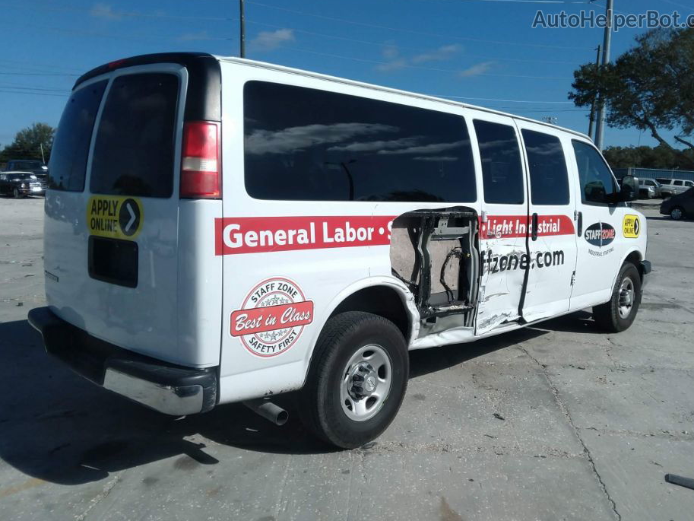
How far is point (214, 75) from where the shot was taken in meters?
3.09

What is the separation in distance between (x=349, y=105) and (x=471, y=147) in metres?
1.31

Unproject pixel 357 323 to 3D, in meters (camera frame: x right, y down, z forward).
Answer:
(0.07, 0.39, 3.63)

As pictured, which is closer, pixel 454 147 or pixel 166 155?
pixel 166 155

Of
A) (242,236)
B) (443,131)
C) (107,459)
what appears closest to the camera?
(242,236)

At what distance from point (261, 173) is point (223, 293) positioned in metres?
0.68

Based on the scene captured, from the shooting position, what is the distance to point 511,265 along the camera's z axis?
16.5ft

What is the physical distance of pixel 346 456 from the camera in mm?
3792

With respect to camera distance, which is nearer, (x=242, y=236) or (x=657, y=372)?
(x=242, y=236)

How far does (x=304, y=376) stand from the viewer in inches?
137

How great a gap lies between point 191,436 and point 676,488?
3098mm

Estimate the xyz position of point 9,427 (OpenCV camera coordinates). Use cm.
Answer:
(-231, 115, 415)

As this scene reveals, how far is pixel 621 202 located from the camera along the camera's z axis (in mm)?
6601

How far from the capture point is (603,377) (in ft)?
17.6

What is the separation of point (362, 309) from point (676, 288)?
8.20 meters

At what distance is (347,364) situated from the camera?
3635 mm

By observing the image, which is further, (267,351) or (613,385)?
(613,385)

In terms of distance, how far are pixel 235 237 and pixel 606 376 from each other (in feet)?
12.9

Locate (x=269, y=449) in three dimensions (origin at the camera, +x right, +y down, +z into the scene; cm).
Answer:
(-50, 123, 388)

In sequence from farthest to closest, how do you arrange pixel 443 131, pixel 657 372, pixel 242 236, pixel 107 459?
1. pixel 657 372
2. pixel 443 131
3. pixel 107 459
4. pixel 242 236

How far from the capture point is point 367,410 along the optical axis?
3893 mm

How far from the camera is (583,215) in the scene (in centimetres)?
594

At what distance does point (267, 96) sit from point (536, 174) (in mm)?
2955
